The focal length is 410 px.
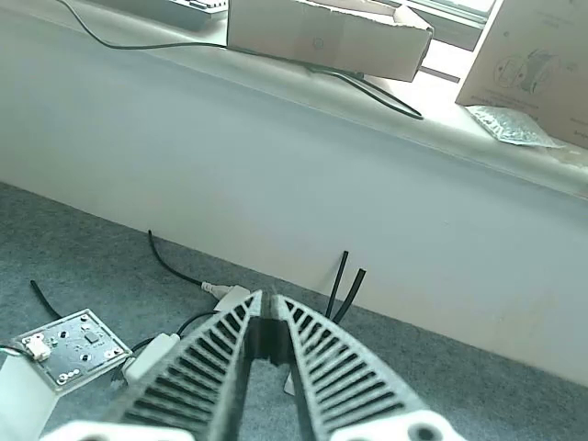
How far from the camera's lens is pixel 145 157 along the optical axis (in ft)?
1.607

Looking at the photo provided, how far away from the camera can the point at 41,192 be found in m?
0.558

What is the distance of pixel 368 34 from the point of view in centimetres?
37.8

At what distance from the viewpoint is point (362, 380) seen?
0.302ft

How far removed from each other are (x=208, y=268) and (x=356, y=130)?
0.260m

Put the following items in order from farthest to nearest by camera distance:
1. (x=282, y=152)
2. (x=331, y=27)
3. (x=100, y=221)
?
(x=100, y=221)
(x=282, y=152)
(x=331, y=27)

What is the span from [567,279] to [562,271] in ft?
0.041

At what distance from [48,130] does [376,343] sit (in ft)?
1.539

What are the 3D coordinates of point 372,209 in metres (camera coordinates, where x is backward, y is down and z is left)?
(-0.457, -0.014, -0.074)

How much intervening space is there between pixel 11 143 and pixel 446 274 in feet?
1.840

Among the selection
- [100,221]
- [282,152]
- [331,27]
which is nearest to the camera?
[331,27]

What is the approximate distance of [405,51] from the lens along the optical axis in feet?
1.276

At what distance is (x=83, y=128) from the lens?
0.487 m

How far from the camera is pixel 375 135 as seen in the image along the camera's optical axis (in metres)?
0.410

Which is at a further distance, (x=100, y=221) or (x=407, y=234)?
(x=100, y=221)

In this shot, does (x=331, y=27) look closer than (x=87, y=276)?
Yes

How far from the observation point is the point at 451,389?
47.0 centimetres

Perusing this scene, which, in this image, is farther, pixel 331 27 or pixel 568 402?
pixel 568 402

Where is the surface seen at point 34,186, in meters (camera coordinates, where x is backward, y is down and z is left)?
(-0.555, -0.047, 0.362)

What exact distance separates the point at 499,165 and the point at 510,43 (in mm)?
114

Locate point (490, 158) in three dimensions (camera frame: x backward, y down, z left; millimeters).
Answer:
(-374, -57, -166)

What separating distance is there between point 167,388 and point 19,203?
0.568 meters

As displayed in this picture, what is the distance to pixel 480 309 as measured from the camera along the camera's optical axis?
19.54 inches
